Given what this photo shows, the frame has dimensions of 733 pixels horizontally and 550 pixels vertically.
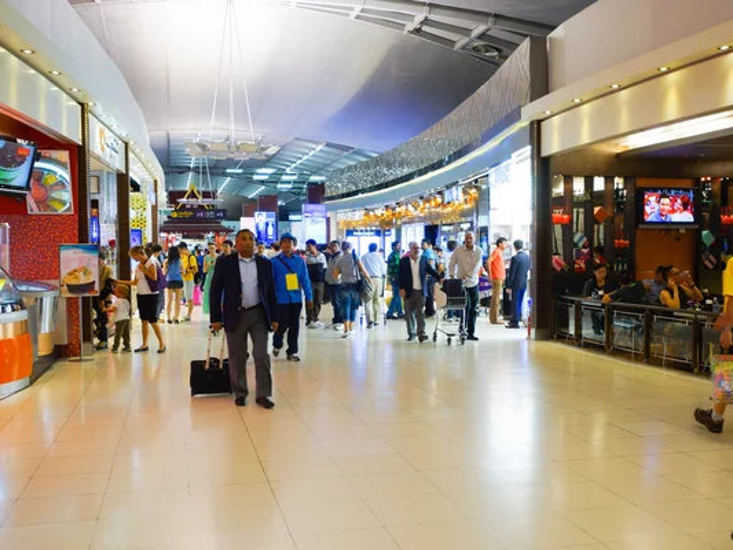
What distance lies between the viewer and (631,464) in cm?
474

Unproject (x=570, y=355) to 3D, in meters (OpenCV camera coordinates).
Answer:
(2.58, 1.02, 9.73)

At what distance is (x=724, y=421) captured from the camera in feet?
18.9

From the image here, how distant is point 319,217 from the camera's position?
2756cm

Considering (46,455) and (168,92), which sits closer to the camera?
(46,455)

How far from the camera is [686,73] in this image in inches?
316

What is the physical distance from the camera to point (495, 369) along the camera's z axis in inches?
338

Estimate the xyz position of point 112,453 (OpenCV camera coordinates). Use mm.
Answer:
(-1683, 1178, 5069)

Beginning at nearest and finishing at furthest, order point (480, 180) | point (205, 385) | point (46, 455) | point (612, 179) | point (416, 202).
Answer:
point (46, 455), point (205, 385), point (612, 179), point (480, 180), point (416, 202)

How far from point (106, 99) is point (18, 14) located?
13.6ft

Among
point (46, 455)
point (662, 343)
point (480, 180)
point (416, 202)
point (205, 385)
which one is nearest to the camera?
point (46, 455)

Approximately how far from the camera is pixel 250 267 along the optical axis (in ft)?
21.8

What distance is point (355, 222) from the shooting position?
30.8 metres

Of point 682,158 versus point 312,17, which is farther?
point 312,17

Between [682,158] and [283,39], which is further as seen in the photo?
[283,39]

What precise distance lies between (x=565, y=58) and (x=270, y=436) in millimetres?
7493

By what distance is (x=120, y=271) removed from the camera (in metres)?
13.7

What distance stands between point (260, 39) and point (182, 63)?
275 centimetres

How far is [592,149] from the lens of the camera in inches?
457

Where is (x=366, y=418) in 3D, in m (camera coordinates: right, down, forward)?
(0.00, 1.14, 6.07)

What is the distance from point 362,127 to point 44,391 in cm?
2132

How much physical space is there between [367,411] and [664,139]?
6543 mm

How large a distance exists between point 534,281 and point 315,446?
6.89 m
